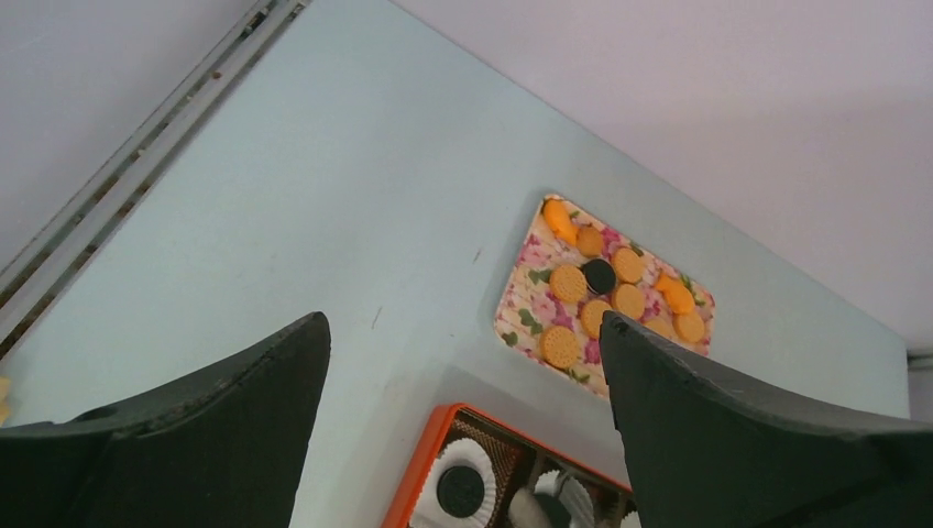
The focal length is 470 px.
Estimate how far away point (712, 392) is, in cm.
8.3
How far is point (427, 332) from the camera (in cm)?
50.5
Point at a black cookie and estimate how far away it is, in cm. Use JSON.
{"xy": [461, 490], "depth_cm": 45.7}
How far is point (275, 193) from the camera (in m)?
0.488
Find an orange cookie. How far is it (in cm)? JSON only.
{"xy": [568, 281], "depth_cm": 57.7}
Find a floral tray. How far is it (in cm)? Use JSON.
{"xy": [529, 312], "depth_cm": 55.4}
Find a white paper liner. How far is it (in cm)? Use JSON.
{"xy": [464, 453], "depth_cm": 47.1}
